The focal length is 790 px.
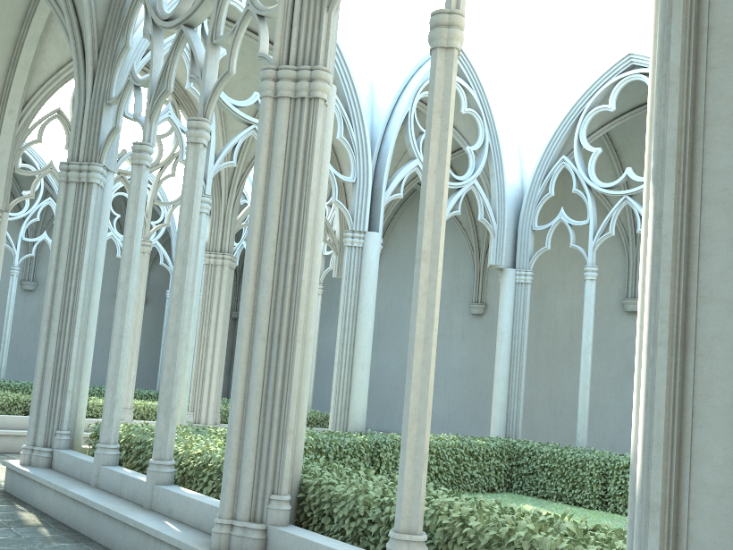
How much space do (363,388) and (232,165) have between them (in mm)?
3940

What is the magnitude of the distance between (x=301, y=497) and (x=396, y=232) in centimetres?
1868

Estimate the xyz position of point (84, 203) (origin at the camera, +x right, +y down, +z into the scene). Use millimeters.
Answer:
(-3458, -877, 9651)

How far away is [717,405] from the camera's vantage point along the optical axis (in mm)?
3204

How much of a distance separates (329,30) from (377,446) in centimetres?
675

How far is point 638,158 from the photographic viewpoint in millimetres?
17382

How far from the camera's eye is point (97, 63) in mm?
9906

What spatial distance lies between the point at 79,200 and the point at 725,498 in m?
8.38

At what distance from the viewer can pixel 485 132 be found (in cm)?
1475

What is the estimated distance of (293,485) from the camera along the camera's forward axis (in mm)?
6055

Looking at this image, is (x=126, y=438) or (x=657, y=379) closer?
(x=657, y=379)

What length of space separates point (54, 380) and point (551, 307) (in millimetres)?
13210

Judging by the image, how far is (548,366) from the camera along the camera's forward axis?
1945cm

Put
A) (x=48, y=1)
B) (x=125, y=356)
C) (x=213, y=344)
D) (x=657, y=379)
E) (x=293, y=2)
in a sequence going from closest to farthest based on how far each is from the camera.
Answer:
(x=657, y=379), (x=293, y=2), (x=125, y=356), (x=48, y=1), (x=213, y=344)

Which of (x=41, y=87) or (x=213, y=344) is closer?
(x=41, y=87)

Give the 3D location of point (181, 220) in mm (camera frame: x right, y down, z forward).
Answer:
(-1759, -519, 7522)

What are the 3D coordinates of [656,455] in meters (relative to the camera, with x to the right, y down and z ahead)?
(1.19, 0.74, 3.28)

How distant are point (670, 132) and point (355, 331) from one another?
924cm

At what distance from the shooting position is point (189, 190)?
7.57 metres

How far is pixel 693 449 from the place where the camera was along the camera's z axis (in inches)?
128

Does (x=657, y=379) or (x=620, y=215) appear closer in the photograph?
(x=657, y=379)

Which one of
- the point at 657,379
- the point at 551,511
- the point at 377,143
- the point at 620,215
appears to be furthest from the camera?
the point at 620,215

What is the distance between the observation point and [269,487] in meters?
5.77
